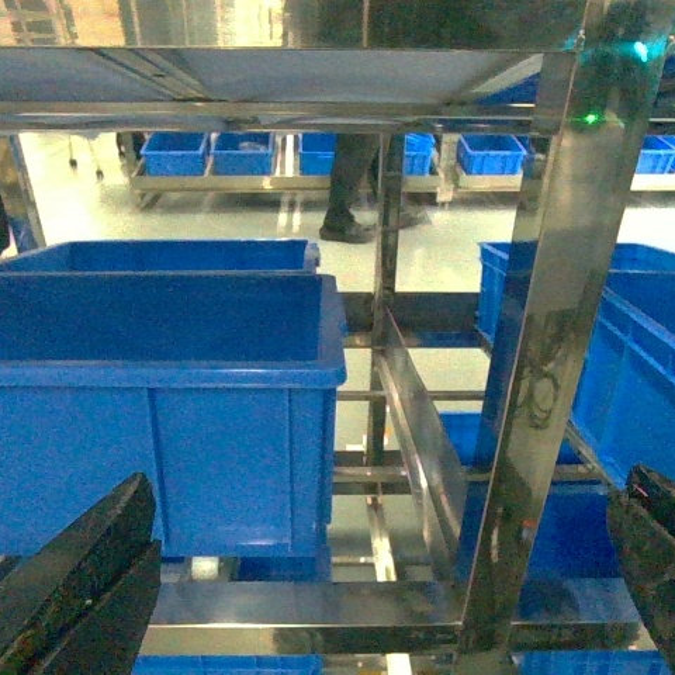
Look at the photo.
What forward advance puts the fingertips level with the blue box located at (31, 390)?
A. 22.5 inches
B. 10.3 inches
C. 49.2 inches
B. 10.3 inches
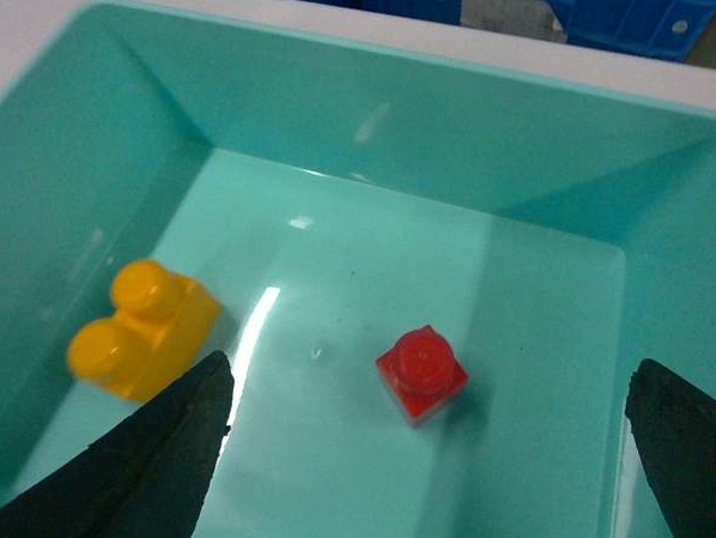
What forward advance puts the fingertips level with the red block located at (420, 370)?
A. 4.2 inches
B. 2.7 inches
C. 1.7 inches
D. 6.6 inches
B. 2.7 inches
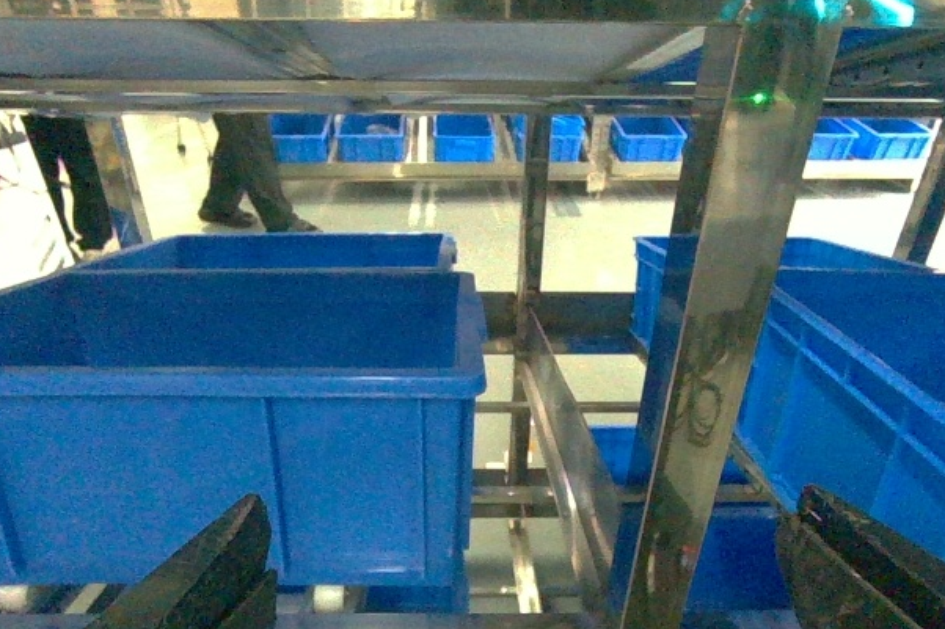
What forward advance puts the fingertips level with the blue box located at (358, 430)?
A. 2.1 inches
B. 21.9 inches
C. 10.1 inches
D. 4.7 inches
C. 10.1 inches
